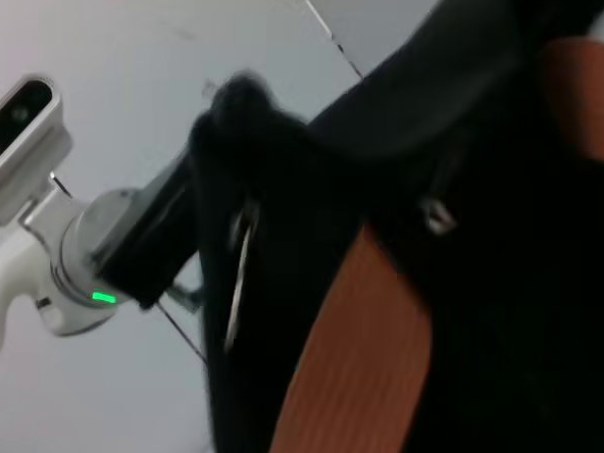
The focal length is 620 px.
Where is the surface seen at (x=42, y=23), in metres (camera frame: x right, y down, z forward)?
(-0.313, -0.244, 0.753)

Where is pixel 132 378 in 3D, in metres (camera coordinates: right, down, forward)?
(-0.208, 0.186, 0.764)

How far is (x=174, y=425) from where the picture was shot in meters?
0.774

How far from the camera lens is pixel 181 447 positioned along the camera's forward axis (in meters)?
0.775

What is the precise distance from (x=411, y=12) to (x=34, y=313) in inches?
22.08

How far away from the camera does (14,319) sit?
0.728 metres

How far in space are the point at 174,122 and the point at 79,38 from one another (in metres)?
0.150

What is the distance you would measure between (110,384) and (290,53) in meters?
0.489

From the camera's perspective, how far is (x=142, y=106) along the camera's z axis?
0.787 meters

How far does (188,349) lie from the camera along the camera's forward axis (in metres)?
0.787

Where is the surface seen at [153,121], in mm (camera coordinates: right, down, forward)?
(-189, -133, 791)

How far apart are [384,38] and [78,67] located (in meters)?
0.379

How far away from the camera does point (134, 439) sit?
2.491 ft

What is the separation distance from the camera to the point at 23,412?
2.380 ft

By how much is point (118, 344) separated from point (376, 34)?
50.2cm

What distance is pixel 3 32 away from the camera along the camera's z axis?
0.739m

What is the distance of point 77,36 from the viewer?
2.512 ft

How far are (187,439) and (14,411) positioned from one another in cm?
20.3
